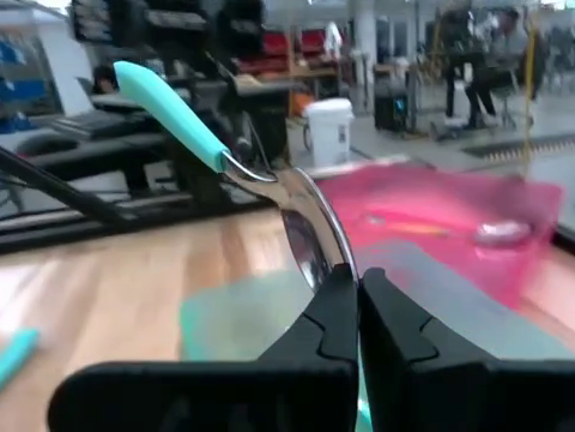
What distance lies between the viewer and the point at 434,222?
0.494 meters

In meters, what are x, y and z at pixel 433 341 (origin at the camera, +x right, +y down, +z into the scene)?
(0.024, 0.021, 0.062)

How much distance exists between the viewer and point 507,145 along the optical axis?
387.5 cm

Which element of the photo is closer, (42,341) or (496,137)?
(42,341)

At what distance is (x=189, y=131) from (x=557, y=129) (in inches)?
205.42

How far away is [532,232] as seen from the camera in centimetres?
41.2

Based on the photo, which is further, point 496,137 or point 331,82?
point 331,82

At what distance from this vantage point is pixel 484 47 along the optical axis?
4.188 metres

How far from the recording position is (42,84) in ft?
14.005

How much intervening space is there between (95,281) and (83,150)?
52.4cm

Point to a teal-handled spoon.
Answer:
[176, 108]

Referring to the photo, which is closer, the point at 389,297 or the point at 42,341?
the point at 389,297

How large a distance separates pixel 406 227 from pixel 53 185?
473 mm

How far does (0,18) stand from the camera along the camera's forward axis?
409.0 centimetres

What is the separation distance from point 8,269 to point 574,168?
3775mm

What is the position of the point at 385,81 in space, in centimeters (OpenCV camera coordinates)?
(130.6, -179.4, 506.9)

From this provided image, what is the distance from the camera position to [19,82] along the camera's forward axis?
422.0 cm

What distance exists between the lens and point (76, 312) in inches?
16.07
